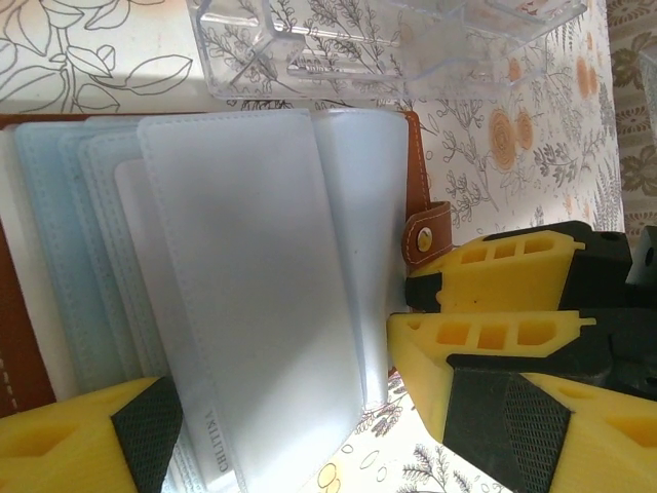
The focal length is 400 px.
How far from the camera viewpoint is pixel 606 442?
0.199ft

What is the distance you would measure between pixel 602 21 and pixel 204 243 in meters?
0.557

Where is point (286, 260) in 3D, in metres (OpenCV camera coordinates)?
(-0.012, 0.003, 0.106)

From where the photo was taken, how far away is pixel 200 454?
0.094 metres

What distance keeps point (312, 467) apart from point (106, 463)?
0.067 m

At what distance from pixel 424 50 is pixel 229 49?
0.365ft

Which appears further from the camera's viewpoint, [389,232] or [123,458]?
[389,232]

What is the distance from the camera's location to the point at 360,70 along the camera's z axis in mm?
159

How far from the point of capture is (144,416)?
7.9cm

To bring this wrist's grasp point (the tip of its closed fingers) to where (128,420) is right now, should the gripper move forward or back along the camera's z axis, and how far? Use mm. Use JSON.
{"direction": "back", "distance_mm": 20}

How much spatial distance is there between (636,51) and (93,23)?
25.32 inches

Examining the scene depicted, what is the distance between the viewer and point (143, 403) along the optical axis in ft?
0.260

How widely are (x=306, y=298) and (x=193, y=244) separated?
36 millimetres

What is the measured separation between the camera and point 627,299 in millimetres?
134

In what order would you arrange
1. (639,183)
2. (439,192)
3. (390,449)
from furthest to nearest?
(639,183)
(439,192)
(390,449)

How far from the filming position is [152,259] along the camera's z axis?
0.083 meters

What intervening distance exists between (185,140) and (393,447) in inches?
5.78

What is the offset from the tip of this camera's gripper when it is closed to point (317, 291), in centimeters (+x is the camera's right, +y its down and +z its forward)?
(-0.6, -2.2, 2.1)

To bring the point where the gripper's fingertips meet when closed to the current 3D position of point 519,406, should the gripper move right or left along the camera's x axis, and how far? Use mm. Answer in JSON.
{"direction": "right", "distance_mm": 39}

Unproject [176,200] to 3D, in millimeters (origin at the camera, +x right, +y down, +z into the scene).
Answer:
(-33, -10, 84)

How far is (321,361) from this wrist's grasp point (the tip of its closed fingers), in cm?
2.4

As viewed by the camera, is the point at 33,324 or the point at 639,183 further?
the point at 639,183

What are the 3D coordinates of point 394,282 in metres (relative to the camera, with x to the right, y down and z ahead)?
(0.024, 0.014, 0.153)

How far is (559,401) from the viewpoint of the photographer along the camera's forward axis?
0.241 ft

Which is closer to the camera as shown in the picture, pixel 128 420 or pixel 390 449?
pixel 128 420

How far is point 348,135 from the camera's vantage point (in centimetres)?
12.4

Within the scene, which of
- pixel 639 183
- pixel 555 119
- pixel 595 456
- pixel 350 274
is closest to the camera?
pixel 595 456
